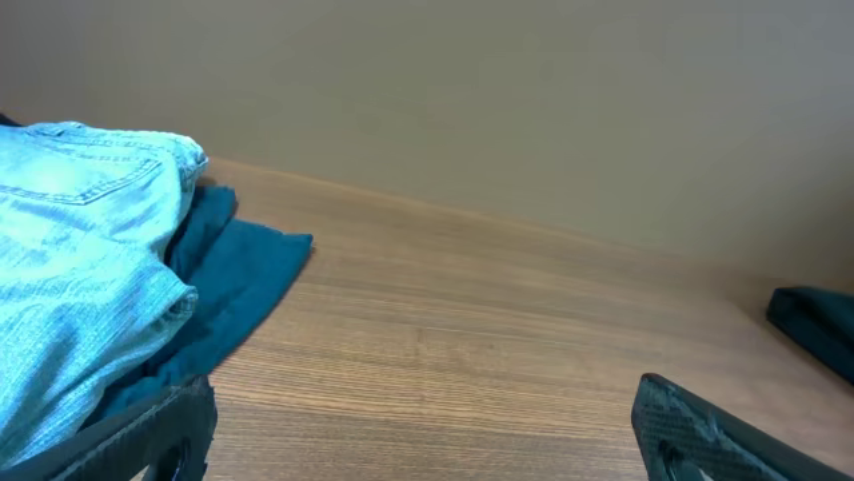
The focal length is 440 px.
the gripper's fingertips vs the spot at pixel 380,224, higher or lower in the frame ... lower
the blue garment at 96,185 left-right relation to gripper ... left
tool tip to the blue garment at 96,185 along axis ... 25.0 cm
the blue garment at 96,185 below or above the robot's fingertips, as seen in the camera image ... above
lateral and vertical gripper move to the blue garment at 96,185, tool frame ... 26.0 cm left, 3.6 cm down
